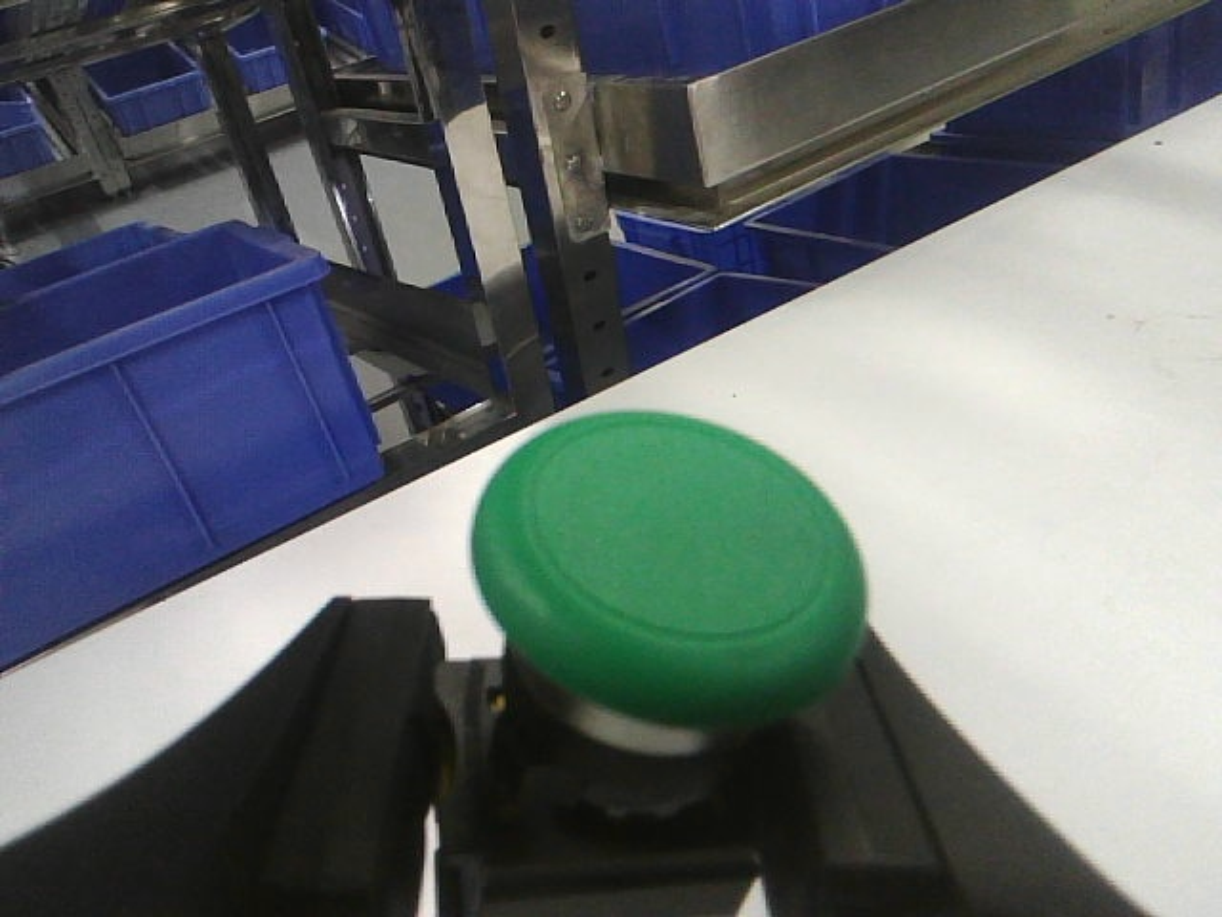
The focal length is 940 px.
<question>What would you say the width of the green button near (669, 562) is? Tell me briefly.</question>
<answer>About 3.7 cm.</answer>
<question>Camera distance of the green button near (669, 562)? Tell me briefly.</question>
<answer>8.7 cm, roughly.</answer>
